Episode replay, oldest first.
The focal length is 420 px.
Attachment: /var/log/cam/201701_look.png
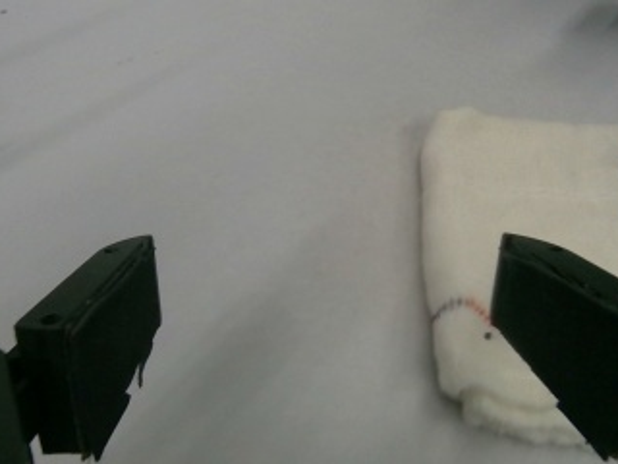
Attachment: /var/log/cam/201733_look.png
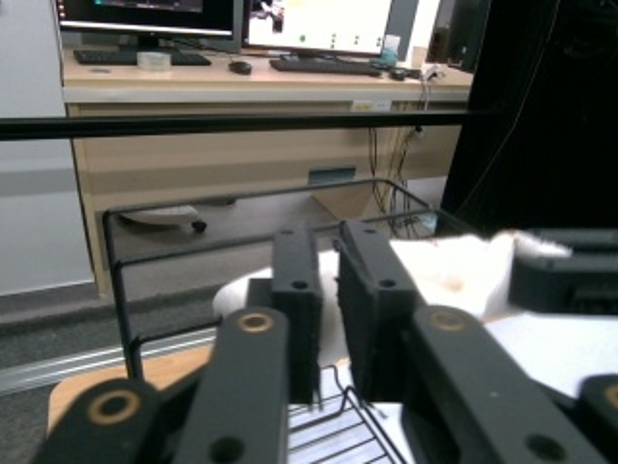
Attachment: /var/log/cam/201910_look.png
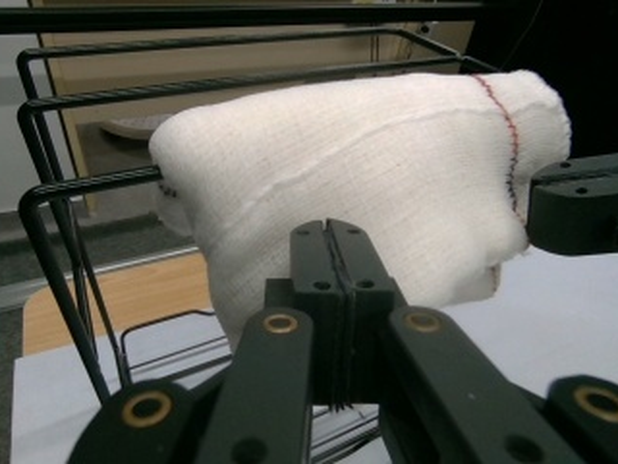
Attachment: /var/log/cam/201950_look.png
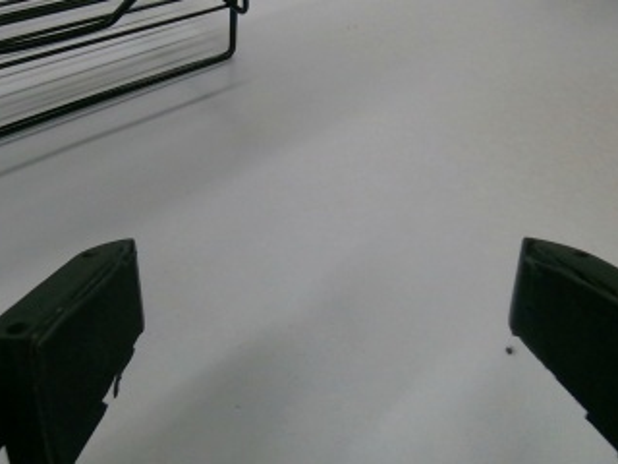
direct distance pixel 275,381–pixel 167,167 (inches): 4.4
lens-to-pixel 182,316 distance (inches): 5.9
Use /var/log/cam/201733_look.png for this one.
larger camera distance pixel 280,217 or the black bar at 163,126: pixel 280,217
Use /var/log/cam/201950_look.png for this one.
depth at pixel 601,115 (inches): 10.3
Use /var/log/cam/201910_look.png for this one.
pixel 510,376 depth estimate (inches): 15.5
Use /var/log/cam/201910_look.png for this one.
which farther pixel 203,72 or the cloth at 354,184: pixel 203,72
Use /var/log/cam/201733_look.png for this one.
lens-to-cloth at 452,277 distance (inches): 6.9
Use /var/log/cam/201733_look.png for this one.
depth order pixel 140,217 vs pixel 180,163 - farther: pixel 140,217
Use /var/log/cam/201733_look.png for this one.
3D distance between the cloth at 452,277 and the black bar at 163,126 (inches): 35.9
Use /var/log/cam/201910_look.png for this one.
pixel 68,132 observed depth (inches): 46.6
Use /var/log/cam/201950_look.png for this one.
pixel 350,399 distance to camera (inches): 5.5
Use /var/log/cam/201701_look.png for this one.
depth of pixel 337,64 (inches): 9.7
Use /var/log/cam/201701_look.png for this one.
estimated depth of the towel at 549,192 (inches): 7.6
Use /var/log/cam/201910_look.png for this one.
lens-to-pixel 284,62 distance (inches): 56.0
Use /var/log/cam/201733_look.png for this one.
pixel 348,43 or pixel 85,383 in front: pixel 85,383
